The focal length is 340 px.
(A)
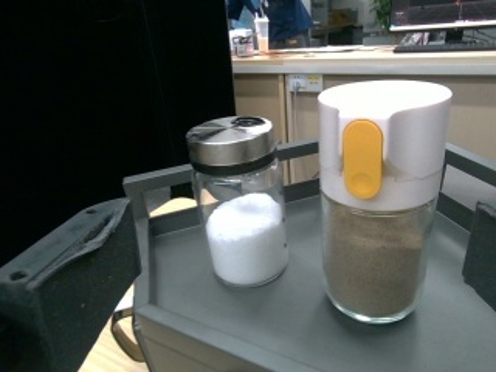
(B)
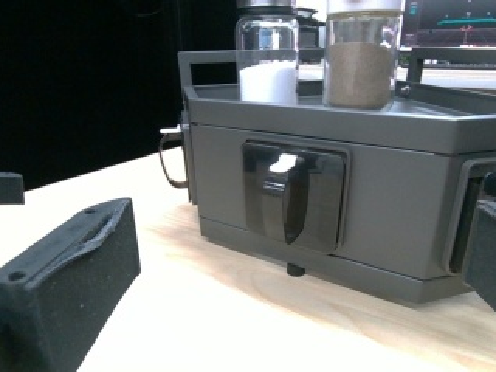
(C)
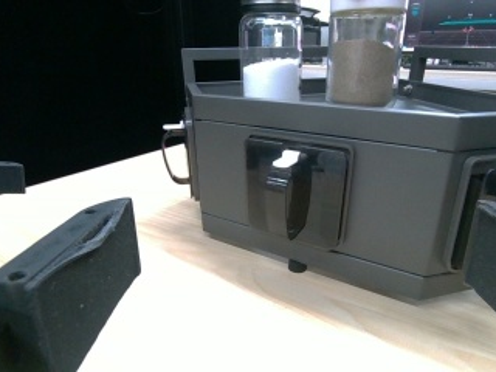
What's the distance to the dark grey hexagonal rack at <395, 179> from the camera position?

~22cm

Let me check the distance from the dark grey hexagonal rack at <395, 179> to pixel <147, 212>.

~30cm

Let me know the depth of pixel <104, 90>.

~151cm

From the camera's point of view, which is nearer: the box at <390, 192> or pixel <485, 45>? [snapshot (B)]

the box at <390, 192>

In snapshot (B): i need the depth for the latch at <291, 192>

~24cm

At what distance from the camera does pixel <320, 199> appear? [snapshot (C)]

~25cm

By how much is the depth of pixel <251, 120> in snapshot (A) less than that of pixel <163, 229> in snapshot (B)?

14cm

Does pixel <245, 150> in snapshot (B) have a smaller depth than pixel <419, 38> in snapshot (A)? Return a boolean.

true

